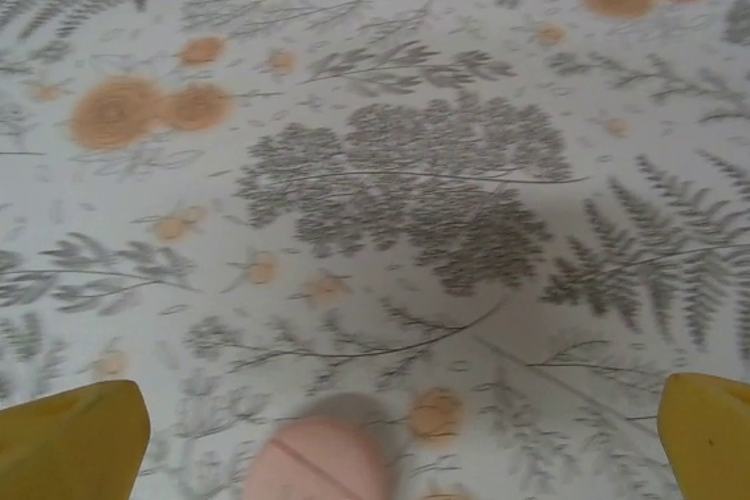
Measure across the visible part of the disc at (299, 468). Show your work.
Real size ≈ 4.7 cm
Edges: (251, 468), (388, 468)
Apparent size = 388 - 251 = 137 px
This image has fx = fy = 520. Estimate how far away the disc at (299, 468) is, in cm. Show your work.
Depth = focal length * real size / apparent size = 520 * 4.7 / 137 = 17.8 cm
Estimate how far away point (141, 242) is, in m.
0.230
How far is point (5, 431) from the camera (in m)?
0.072
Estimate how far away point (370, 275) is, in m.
0.221
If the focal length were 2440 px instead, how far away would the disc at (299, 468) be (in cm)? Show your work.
Depth = focal length * real size / apparent size = 2440 * 4.7 / 137 = 83.7 cm
